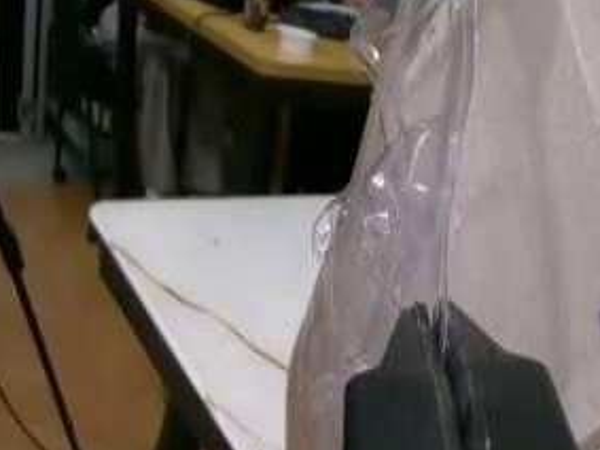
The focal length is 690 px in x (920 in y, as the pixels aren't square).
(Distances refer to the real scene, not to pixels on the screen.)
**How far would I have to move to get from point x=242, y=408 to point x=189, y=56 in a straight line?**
Approx. 194 cm

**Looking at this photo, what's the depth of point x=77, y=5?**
Approx. 246 cm

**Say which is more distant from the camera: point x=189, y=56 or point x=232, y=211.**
Point x=189, y=56

